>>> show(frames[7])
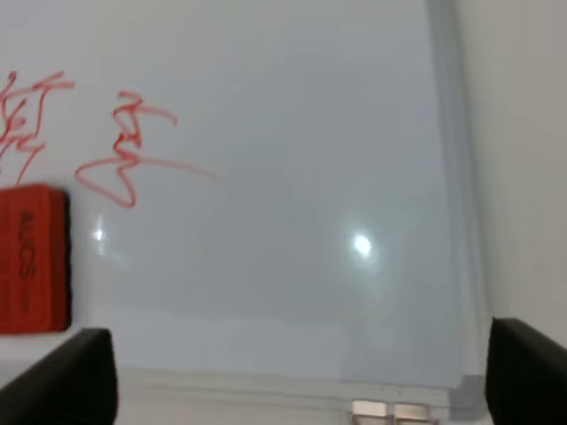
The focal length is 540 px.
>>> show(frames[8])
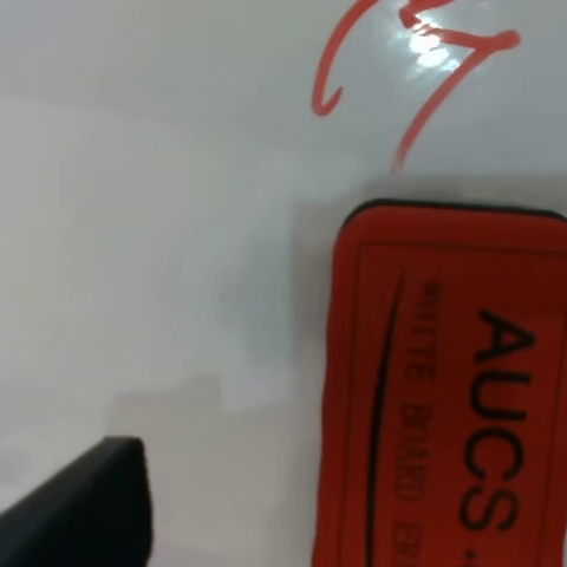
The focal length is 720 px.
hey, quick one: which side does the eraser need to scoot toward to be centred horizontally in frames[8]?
left
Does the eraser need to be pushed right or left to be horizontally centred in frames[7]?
right
